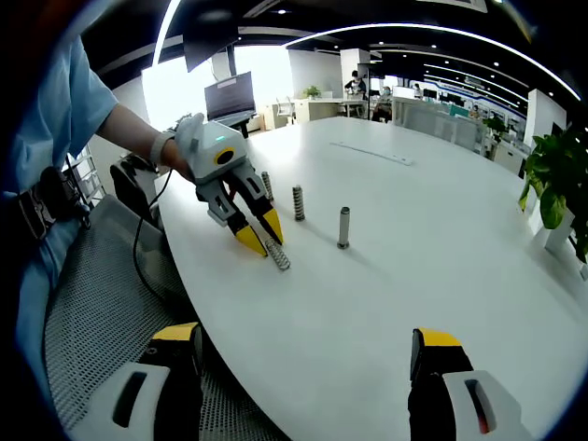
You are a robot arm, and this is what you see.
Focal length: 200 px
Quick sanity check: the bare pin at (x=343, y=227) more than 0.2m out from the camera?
yes
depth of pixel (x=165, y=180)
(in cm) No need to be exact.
62cm
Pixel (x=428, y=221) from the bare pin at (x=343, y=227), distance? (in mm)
170mm
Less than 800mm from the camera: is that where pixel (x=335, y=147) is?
yes
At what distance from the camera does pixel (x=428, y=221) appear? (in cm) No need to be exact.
28cm
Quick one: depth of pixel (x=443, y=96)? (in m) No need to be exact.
2.58m
